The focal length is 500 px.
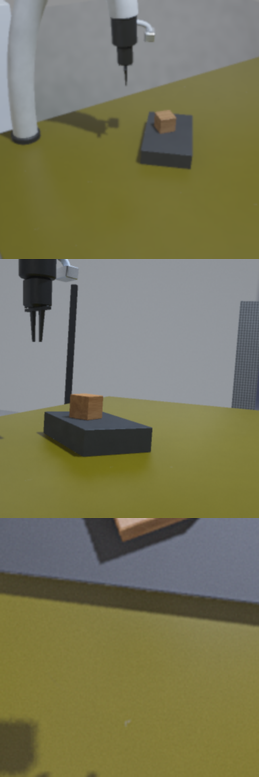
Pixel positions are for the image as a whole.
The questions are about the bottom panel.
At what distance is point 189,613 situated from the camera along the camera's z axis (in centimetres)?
32.3

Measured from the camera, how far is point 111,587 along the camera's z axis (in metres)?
0.321

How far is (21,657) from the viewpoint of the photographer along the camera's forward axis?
327 mm

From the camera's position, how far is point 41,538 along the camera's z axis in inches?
10.64

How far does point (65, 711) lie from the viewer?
1.085 feet

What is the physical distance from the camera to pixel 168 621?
32.3 cm
